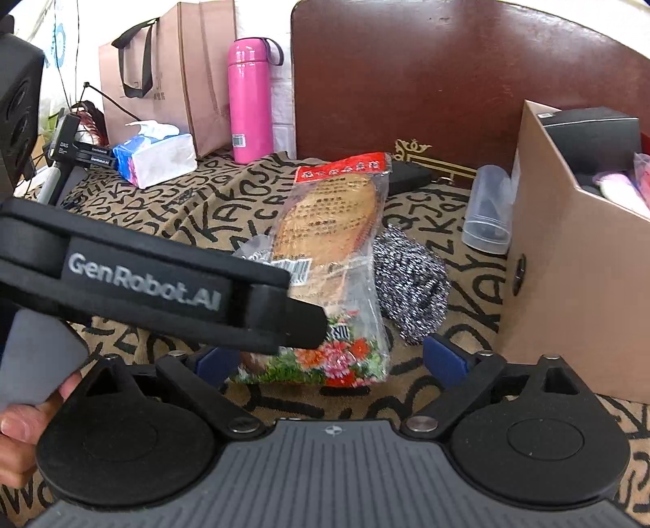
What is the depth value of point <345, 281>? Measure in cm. 17.9 cm
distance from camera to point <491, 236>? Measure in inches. 8.9 in
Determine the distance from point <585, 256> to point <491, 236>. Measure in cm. 13.9 cm
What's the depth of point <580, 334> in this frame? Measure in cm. 11.3 cm
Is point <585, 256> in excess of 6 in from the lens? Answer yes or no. no
